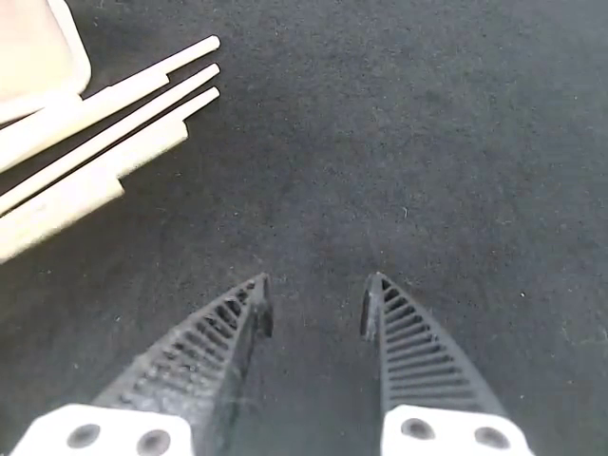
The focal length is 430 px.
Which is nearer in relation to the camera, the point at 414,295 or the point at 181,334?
the point at 181,334

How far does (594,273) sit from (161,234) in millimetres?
178

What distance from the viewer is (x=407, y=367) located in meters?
0.093

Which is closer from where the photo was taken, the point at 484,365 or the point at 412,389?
the point at 412,389

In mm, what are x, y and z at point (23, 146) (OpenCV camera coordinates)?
(-117, -32, 184)

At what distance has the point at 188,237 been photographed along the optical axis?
0.177 m

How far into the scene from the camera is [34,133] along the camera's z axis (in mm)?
186

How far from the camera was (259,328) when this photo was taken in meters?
0.127

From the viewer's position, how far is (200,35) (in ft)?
0.687

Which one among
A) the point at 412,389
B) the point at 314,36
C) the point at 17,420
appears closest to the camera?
the point at 412,389

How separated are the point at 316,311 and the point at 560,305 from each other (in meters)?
0.098

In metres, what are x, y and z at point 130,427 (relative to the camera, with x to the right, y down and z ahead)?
(-0.029, 0.035, 0.074)

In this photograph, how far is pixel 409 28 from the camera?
21.4 cm

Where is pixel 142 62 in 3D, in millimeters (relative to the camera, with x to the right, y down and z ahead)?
(-74, -75, 204)

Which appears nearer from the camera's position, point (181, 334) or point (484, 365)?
point (181, 334)

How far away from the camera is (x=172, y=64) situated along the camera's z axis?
0.663 ft

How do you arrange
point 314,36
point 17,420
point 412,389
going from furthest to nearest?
point 314,36, point 17,420, point 412,389

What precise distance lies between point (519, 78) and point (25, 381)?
0.805ft

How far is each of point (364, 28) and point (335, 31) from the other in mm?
14

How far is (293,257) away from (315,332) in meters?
0.031

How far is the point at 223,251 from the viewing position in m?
0.176

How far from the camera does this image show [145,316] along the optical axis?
6.55 inches

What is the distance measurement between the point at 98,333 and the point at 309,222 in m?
0.092
